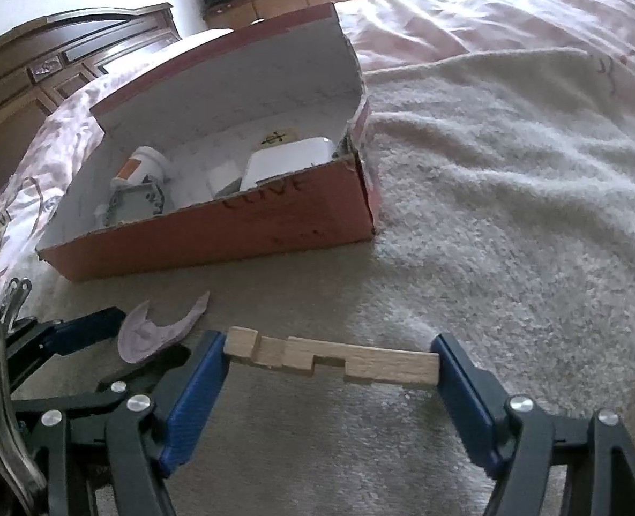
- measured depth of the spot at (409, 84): 250 mm.
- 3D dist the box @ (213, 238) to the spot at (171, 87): 191 mm.
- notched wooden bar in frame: True.
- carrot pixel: Not in view.
